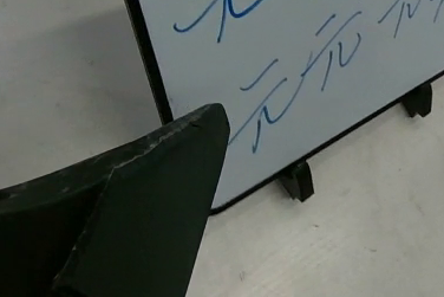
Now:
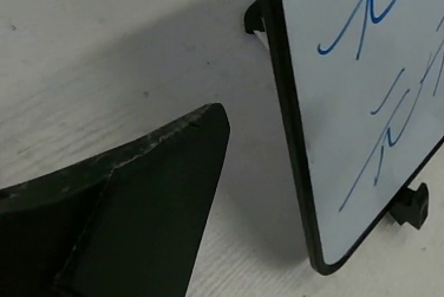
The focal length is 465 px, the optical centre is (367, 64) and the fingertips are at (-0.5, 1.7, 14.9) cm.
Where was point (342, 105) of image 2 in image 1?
[206, 76]
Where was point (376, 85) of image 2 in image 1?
[244, 67]
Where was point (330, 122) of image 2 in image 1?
[193, 86]
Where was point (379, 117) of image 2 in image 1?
[251, 94]
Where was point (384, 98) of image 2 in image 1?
[255, 79]
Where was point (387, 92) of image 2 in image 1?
[259, 75]
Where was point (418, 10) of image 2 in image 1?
[288, 14]
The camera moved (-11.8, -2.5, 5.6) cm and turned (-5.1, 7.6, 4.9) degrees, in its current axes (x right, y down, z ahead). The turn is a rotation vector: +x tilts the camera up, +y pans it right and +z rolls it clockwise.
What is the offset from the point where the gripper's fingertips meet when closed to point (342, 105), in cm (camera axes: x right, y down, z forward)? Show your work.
Same point in image 1: (206, 76)
Lens distortion: small
Corrected for the turn = (206, 76) rotated by (5.1, -7.6, -4.9) degrees = (133, 51)
Shift in x = 133 - 342 = -209 px
Pixels from centre = 133 - 367 = -234 px
Depth = (focal length · move right - pixels from centre · move ahead) / shift = (465 · (-11.8) - (-234) · 5.6) / (-209) = (-5487 - (-1310.4)) / (-209) = -4176.6 / (-209) = 20.0 cm
Right of the camera = (x - centre x) · depth / focal length = (342 - 367) · 20.0 / 465 = -1.1 cm
Down from the camera = (y - centre y) · depth / focal length = (105 - 64) · 20.0 / 465 = 1.8 cm
Offset = (right, down, depth) - fingertips = (-1.1, 1.8, 20.0) - (-0.5, 1.7, 14.9) = (-0.6, 0.1, 5.1) cm
Would closing now pinch that exact spot? no
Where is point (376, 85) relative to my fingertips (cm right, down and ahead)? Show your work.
Same point in image 1: (244, 67)
Lens distortion: small
Corrected for the turn = (244, 67) rotated by (5.1, -7.6, -4.9) degrees = (174, 38)
Shift in x = 174 - 376 = -202 px
Pixels from centre = 174 - 367 = -193 px
Depth = (focal length · move right - pixels from centre · move ahead) / shift = (465 · (-11.8) - (-193) · 5.6) / (-202) = (-5487 - (-1080.8)) / (-202) = -4406.2 / (-202) = 21.8 cm
Right of the camera = (x - centre x) · depth / focal length = (376 - 367) · 21.8 / 465 = 0.4 cm
Down from the camera = (y - centre y) · depth / focal length = (85 - 64) · 21.8 / 465 = 1.0 cm
Offset = (right, down, depth) - fingertips = (0.4, 1.0, 21.8) - (-0.5, 1.7, 14.9) = (0.9, -0.7, 6.9) cm
Would closing now pinch that exact spot? no
